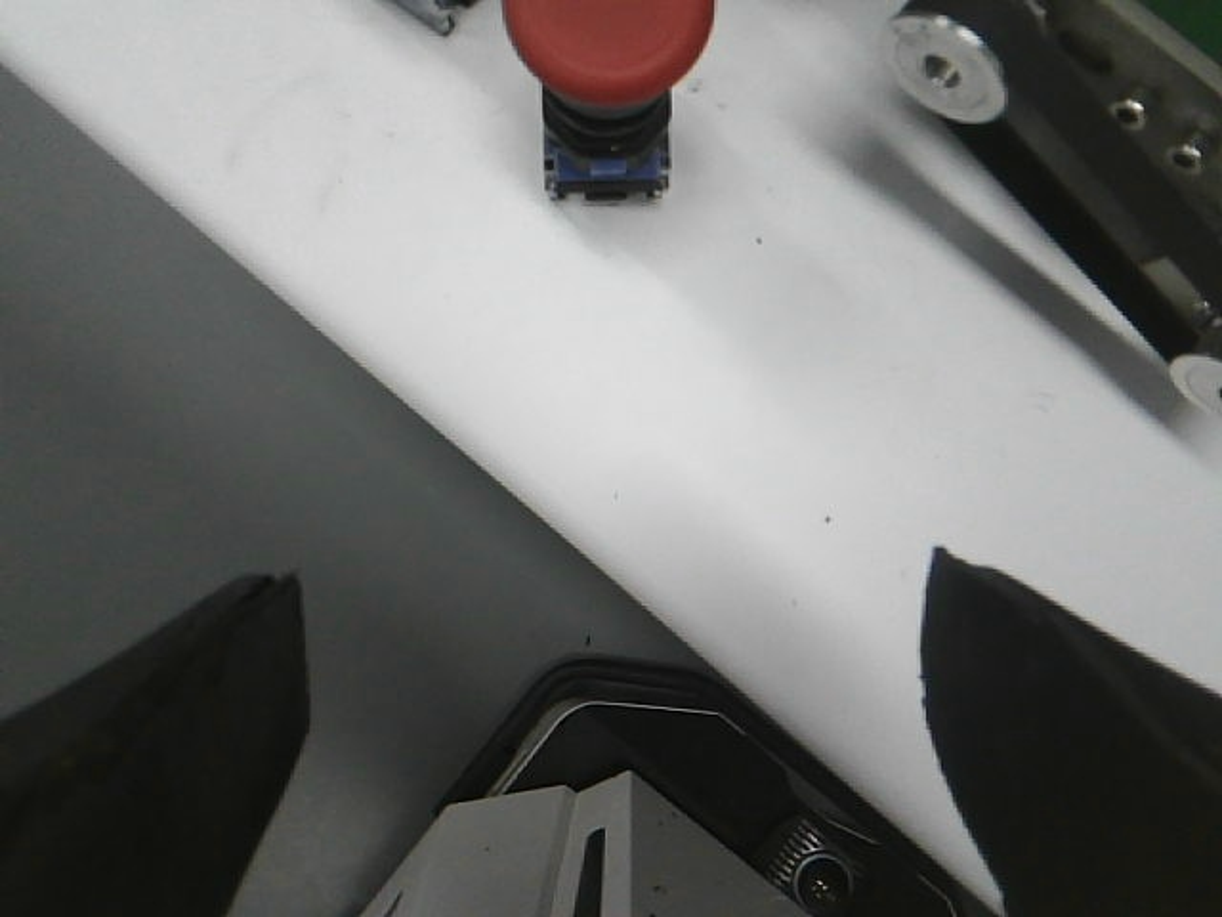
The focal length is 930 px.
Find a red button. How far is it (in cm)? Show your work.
Location: (600, 52)
Opposite edges: (520, 53), (699, 53)
Size in the image = 699 - 520 = 179 px
True size ≈ 3.2 cm
Depth = focal length × true size / size in the image = 930 × 3.2 / 179 = 16.6 cm
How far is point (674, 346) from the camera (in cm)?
23.8
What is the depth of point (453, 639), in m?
0.959
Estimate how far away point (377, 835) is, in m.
0.949
